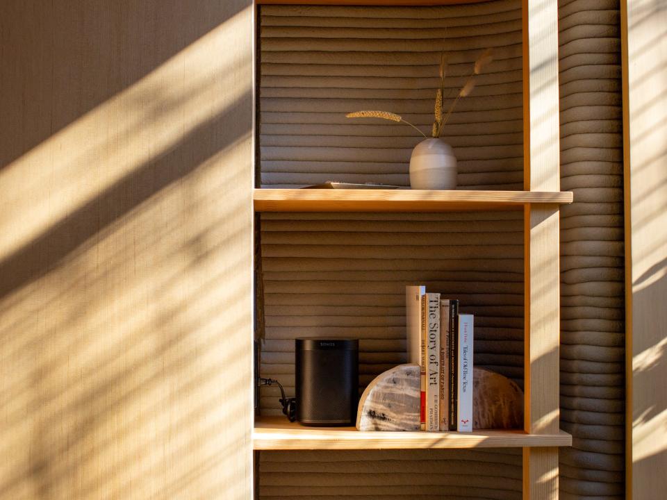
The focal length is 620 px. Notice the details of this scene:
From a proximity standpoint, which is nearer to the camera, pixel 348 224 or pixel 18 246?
pixel 18 246

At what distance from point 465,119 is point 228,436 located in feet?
3.34

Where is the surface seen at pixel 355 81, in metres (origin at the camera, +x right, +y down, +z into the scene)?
(0.06, -0.46, 1.68)

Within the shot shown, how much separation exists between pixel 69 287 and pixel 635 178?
130 centimetres

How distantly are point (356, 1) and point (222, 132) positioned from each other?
649mm

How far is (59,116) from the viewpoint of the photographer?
1.26 metres

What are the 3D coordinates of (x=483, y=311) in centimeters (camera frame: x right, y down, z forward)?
(40, 16, 163)

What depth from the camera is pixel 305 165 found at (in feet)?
5.45

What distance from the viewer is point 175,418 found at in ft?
4.07

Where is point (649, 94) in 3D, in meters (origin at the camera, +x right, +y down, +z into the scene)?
(0.76, -0.38, 1.49)

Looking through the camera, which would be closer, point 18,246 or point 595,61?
point 18,246

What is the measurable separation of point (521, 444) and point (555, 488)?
0.13m

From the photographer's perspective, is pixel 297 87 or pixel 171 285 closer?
pixel 171 285

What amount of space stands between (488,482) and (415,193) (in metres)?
0.82

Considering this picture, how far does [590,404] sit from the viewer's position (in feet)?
4.94

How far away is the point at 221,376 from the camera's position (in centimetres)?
125

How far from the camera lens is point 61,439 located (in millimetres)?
1234

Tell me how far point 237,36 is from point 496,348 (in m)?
0.99

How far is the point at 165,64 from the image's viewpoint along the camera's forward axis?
128 cm

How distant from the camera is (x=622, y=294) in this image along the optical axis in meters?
1.52

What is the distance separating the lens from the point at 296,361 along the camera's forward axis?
4.69 ft
